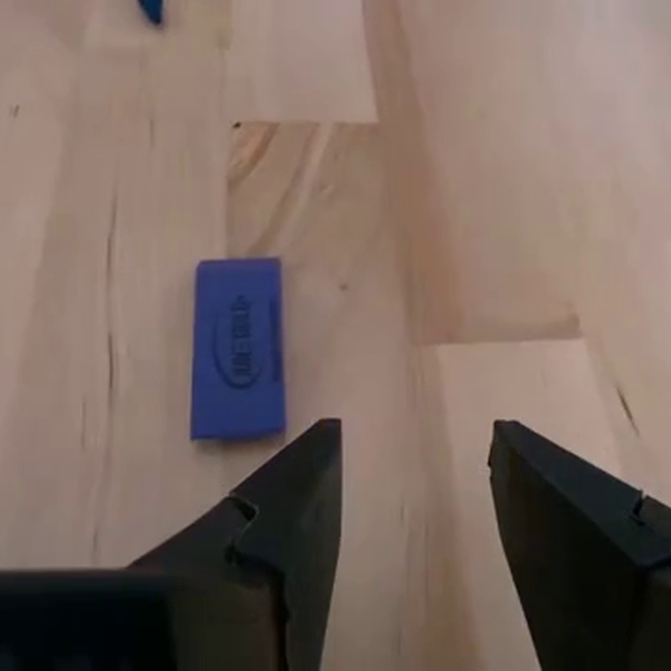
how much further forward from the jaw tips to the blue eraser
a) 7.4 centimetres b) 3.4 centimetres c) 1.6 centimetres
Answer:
b)
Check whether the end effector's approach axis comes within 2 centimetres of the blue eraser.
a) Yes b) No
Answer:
b)
